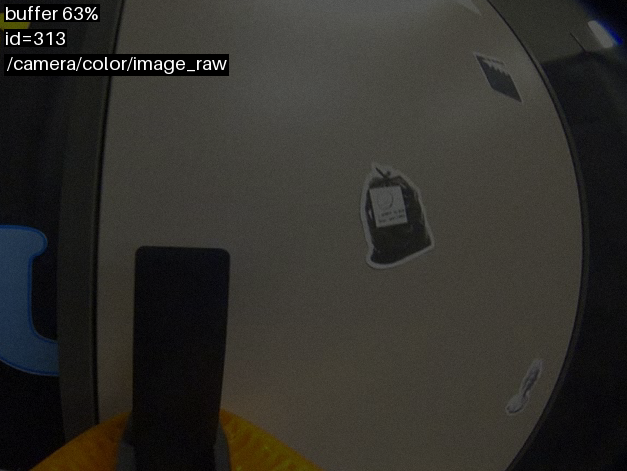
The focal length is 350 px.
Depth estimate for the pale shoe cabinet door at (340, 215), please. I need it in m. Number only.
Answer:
0.182
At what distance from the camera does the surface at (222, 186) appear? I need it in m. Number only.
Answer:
0.162
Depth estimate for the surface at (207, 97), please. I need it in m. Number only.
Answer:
0.165
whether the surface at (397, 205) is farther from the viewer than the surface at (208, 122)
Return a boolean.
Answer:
True
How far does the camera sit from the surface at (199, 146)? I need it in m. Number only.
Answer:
0.160
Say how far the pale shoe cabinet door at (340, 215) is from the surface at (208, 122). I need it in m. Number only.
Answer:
0.086
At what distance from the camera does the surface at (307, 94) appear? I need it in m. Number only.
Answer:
0.185
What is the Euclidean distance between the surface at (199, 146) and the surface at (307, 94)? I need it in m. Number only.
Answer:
0.073
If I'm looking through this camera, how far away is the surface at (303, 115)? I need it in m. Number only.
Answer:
0.181
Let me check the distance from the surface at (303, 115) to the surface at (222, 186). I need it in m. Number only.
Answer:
0.065
